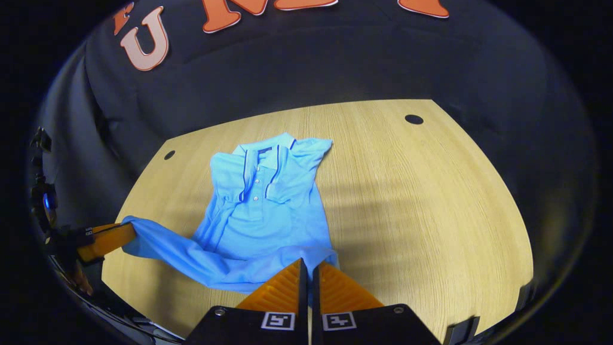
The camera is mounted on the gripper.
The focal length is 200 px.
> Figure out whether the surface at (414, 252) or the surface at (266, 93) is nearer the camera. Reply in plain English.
The nearer one is the surface at (414, 252).
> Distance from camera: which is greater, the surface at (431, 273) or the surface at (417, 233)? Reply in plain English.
It would be the surface at (417, 233).
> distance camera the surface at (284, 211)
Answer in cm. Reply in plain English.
Around 31.9 cm.
